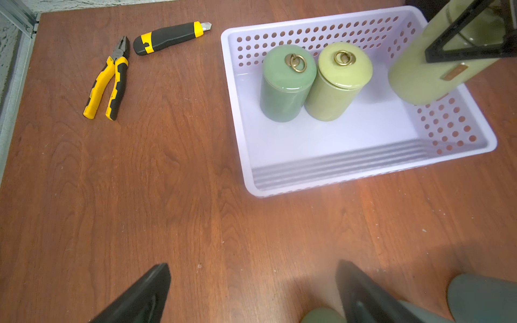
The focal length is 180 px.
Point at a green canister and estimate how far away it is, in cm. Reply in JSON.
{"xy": [289, 69], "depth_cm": 25.5}
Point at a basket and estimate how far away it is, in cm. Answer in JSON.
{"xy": [386, 136], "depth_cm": 32.7}
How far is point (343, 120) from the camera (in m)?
0.335
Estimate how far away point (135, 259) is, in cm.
26.6
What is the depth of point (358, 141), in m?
0.324
